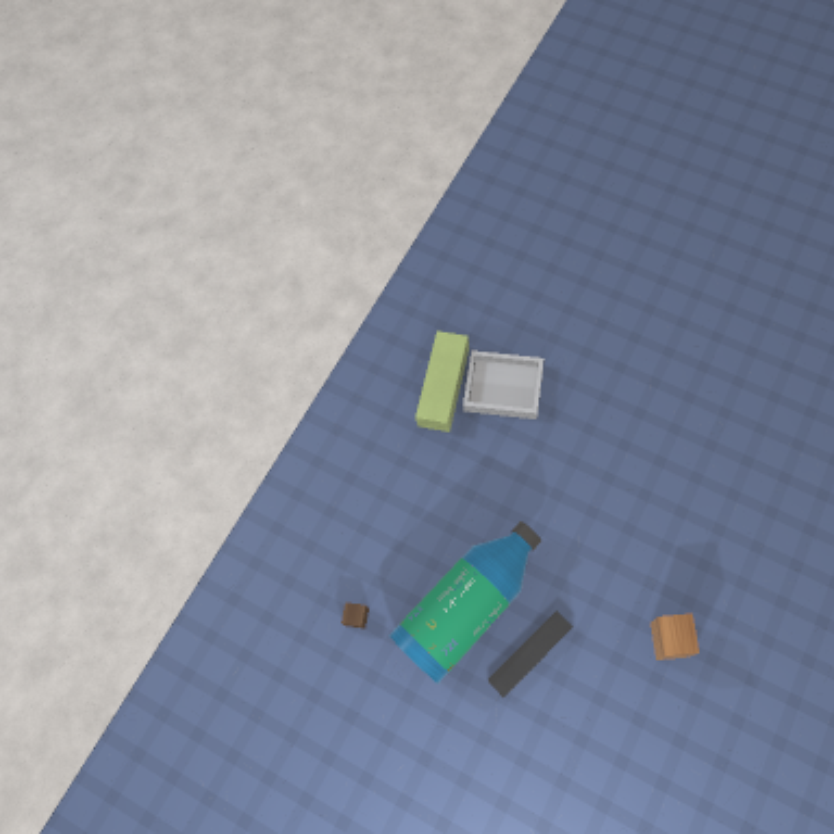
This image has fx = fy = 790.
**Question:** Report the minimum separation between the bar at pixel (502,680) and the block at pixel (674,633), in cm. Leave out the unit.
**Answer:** 7.9

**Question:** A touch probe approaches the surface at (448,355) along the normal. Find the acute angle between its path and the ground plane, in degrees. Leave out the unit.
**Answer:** 89

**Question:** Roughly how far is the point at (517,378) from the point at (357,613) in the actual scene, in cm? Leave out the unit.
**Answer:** 31.1

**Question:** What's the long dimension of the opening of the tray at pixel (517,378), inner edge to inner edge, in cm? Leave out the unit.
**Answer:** 7.3

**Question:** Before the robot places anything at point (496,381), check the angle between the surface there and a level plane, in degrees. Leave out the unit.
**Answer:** 0

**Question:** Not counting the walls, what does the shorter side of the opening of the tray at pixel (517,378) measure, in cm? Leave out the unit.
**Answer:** 5.8

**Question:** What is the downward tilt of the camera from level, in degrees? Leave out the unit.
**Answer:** 68

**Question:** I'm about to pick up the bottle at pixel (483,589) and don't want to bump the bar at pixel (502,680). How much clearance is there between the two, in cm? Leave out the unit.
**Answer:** 3.4

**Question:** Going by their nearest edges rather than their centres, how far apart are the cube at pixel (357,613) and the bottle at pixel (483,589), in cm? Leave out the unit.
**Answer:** 3.3

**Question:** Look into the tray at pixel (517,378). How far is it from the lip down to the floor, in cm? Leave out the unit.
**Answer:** 1.4

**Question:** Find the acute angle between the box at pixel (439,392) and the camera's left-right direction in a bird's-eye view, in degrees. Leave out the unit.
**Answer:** 77

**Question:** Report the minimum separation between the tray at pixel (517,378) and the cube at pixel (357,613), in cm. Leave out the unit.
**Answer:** 23.7

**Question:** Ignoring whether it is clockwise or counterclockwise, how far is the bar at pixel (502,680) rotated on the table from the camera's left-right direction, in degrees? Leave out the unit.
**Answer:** 42

